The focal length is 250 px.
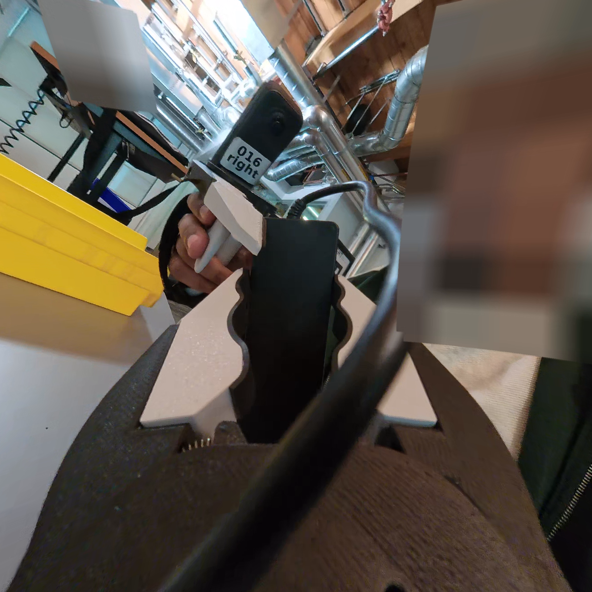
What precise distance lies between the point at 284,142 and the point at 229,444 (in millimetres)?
245

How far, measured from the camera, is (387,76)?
254.2 centimetres

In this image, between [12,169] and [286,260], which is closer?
[286,260]

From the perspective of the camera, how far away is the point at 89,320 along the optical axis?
1.023 ft

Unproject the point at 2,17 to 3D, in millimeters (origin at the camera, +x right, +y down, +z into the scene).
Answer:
(-4815, -4577, 4081)

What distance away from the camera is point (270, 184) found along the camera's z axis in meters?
4.45

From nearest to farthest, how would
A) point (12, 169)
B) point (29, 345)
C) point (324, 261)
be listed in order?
point (324, 261), point (29, 345), point (12, 169)

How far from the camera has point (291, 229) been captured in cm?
13.2

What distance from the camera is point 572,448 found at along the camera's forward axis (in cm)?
20.7

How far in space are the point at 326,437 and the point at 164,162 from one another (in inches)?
73.88

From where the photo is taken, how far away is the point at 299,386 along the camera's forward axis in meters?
0.13

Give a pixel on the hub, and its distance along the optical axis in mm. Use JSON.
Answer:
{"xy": [291, 307], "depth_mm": 131}

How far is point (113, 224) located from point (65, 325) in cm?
29.4

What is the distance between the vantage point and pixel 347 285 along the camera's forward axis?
0.12 m

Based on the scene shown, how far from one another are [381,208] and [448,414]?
3664mm

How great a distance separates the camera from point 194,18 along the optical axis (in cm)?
289.7

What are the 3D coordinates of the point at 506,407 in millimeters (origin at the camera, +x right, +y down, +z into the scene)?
(202, 108, 239)

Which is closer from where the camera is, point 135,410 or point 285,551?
point 285,551
